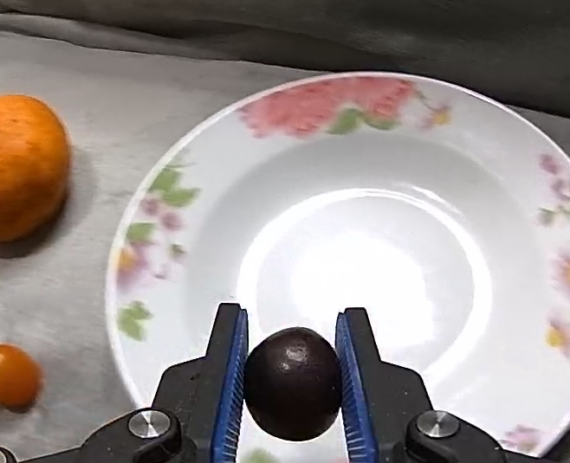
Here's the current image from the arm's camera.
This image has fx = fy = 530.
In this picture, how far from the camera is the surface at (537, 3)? Its depth is about 20.1 cm.
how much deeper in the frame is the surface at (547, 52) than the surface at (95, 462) Roughly 14.8 cm farther from the camera.
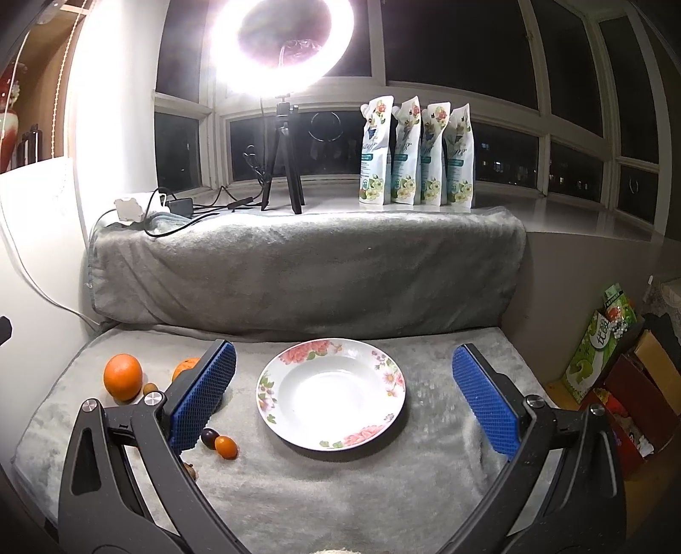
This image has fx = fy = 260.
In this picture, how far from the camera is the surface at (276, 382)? Its depth is about 30.7 cm.
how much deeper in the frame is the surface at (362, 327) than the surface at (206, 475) Roughly 22.1 cm farther from the camera.
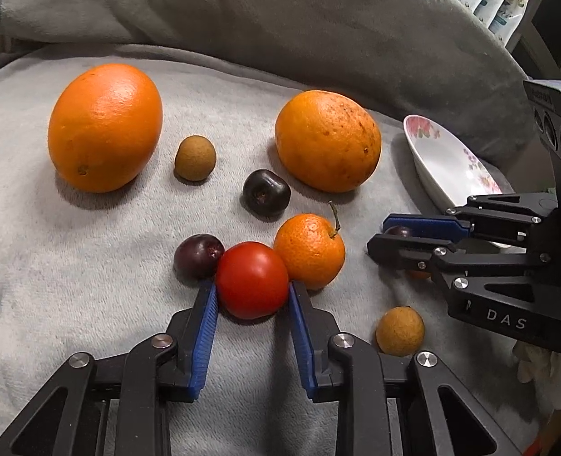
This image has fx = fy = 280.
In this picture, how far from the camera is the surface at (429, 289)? Its depth is about 17.2 cm.
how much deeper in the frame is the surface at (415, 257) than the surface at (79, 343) Roughly 5.5 cm farther from the camera.
